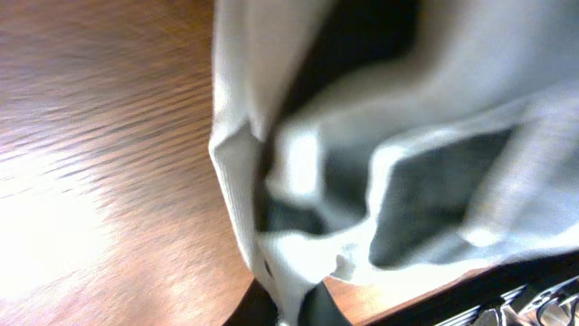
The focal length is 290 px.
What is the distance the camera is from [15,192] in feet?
0.26

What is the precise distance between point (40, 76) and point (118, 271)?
0.253 ft

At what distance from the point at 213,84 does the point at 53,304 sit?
4.31 inches

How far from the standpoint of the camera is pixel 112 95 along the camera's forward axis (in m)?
0.07

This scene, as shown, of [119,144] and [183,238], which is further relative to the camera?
[183,238]

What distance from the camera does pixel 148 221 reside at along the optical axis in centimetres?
9.9

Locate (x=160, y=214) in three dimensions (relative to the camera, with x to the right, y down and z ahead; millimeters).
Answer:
(-44, 17, 99)

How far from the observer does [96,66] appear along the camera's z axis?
6.5 centimetres

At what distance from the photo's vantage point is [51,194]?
0.269ft

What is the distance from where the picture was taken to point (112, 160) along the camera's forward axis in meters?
0.08

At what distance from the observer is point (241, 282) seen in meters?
0.14

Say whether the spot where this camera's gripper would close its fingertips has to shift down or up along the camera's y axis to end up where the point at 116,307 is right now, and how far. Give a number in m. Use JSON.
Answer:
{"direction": "down", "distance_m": 0.028}

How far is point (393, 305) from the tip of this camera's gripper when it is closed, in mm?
188

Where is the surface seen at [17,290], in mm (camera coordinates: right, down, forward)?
(-95, 44, 101)

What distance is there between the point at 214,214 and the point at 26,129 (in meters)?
0.06

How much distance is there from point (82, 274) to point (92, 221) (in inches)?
1.16

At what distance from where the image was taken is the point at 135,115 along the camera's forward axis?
7.5 centimetres

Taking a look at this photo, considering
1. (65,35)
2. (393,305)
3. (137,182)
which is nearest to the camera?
(65,35)

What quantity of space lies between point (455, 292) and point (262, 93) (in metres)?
0.28

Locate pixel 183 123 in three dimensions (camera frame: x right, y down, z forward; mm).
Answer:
(-30, -11, 81)

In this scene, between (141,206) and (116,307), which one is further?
(116,307)

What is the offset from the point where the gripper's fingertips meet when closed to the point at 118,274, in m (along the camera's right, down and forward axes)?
(-0.065, 0.009, 0.017)

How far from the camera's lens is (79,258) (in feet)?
0.33

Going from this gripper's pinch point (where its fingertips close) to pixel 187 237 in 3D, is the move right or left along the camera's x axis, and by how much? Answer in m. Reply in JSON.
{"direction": "left", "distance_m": 0.038}

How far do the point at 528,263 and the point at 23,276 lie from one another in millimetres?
355

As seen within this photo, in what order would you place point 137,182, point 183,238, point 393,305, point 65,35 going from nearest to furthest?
point 65,35, point 137,182, point 183,238, point 393,305

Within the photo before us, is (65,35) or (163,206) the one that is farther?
(163,206)
